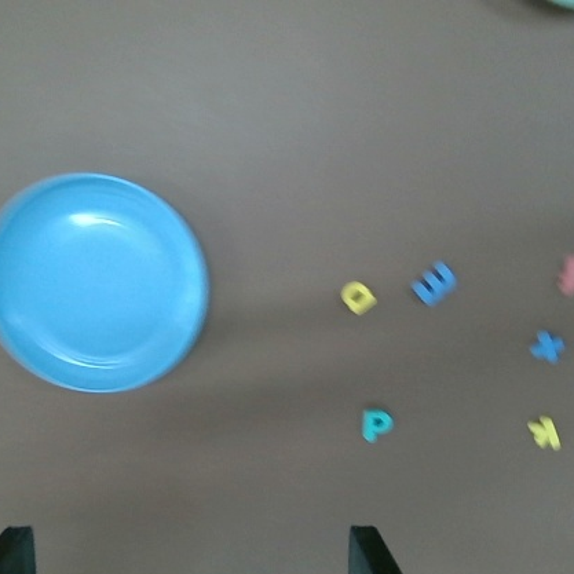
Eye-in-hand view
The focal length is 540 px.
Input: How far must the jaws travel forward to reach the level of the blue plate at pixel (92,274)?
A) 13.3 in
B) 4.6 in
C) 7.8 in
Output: A)
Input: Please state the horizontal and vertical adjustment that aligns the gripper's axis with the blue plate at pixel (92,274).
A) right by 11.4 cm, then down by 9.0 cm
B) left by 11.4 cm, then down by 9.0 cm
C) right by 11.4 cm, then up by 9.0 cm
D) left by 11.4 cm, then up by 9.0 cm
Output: D)
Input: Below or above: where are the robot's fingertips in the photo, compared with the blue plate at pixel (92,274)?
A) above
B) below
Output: B)
